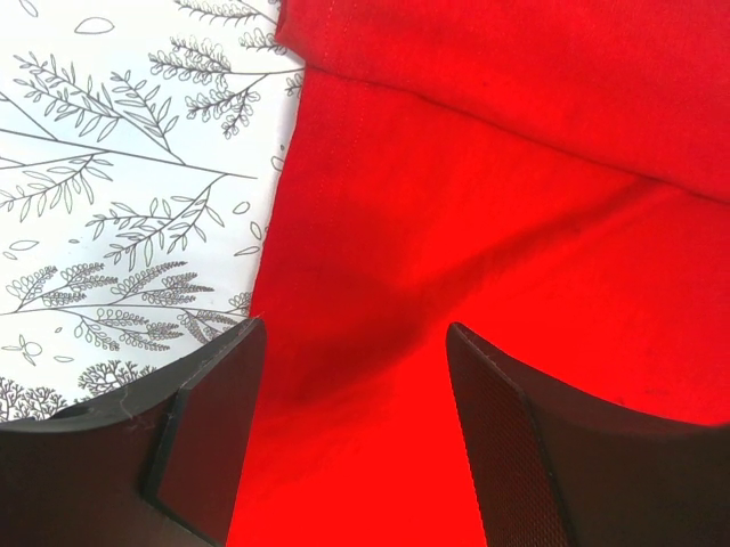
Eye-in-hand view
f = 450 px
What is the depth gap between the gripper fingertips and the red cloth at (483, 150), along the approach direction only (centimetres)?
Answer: 6.2 cm more.
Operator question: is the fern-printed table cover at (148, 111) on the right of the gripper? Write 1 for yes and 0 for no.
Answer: 0
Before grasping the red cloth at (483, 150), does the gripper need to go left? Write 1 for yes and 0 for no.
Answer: 0
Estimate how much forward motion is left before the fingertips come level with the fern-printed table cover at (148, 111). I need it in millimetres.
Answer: That'd be 53 mm.
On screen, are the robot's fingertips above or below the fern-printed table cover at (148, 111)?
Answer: In the frame, the robot's fingertips are below the fern-printed table cover at (148, 111).
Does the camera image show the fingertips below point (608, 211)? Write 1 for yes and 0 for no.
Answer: 1.
